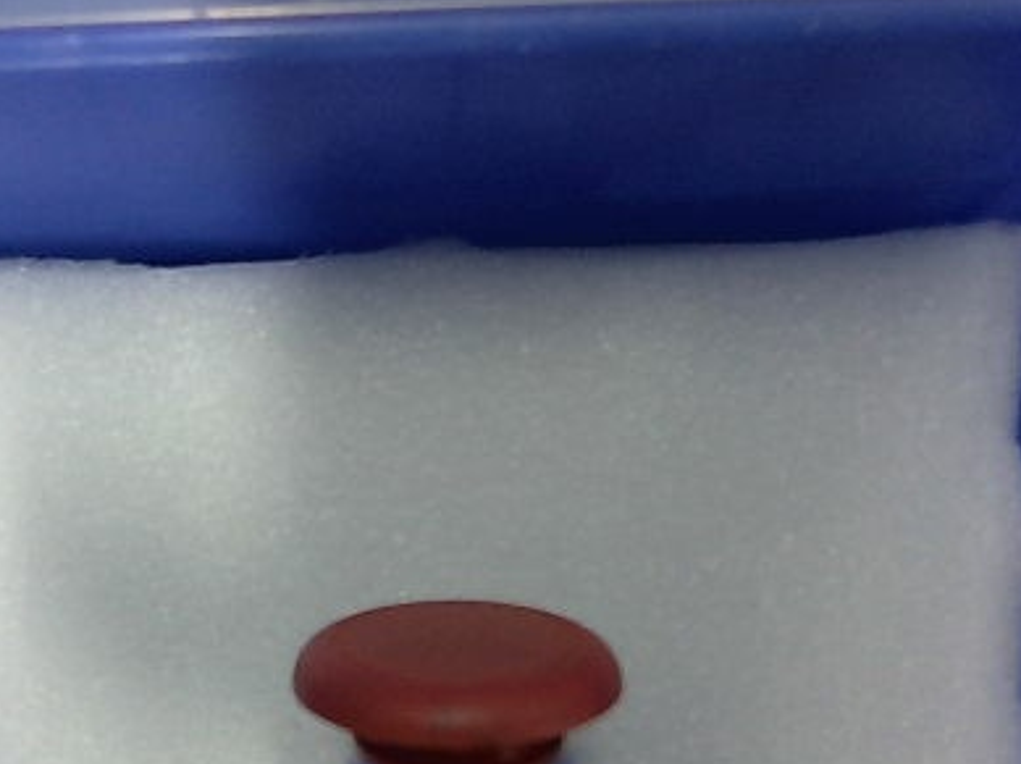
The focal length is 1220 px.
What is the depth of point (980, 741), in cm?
18.4
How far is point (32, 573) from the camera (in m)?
0.18
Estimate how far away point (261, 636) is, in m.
0.18
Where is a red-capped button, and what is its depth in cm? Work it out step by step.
Location: (452, 691)
Opposite edges: (295, 690), (620, 690)
Apparent size = 620 - 295 = 325 px
Actual size ≈ 4.0 cm
Depth = focal length * actual size / apparent size = 1220 * 4.0 / 325 = 15.0 cm
